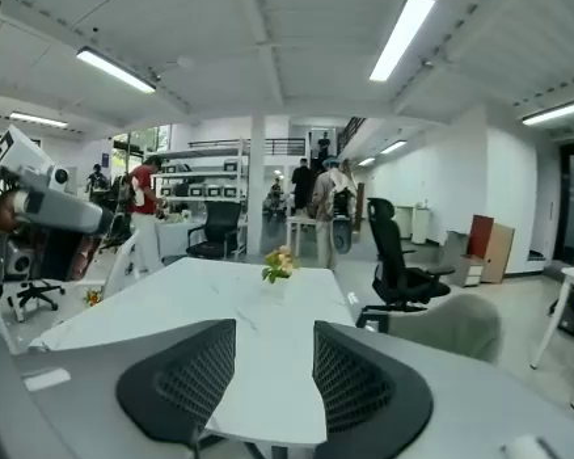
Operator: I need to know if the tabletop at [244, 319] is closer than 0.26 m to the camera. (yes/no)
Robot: No.
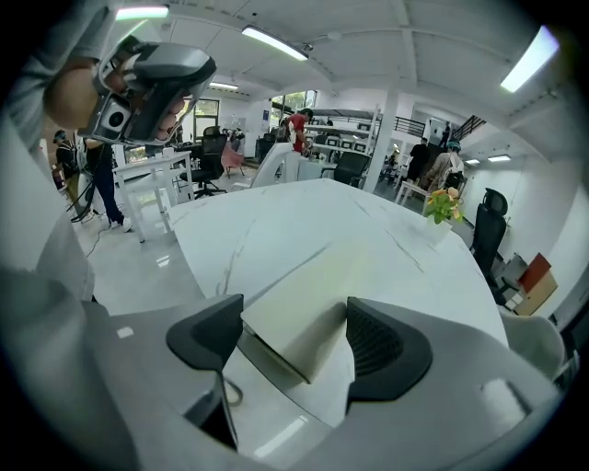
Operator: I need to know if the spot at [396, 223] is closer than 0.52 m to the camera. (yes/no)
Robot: Yes.
